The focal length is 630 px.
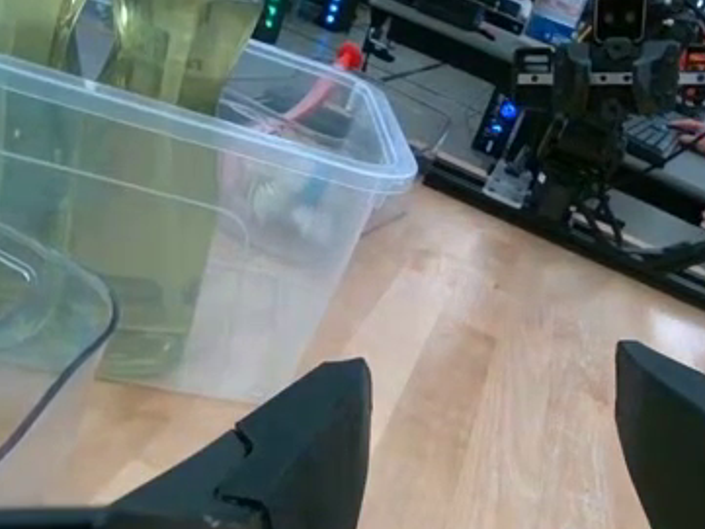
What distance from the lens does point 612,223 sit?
73.4cm

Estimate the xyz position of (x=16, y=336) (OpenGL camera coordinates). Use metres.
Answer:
(-0.149, -0.032, -0.301)

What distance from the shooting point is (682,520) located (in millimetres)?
78

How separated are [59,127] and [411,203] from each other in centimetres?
47.6

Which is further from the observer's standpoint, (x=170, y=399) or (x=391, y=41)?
(x=391, y=41)

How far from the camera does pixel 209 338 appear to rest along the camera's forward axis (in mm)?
318

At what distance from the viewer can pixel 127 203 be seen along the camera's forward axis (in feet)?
0.89

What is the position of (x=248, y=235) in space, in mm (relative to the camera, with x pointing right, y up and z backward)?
(-44, 13, -282)

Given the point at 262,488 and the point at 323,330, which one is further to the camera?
the point at 323,330

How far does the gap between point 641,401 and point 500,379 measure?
1.171 ft

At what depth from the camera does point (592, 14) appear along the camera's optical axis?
1.782 feet

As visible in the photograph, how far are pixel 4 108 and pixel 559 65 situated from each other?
44.3 cm

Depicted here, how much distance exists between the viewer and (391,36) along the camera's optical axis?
123.1cm

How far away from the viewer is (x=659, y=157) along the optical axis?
1.05 meters

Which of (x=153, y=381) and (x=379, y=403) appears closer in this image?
(x=153, y=381)

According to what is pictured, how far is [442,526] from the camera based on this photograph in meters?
0.30

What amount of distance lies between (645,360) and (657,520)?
0.02m

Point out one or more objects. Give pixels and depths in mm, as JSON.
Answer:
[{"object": "table", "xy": [471, 416], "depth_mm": 388}]
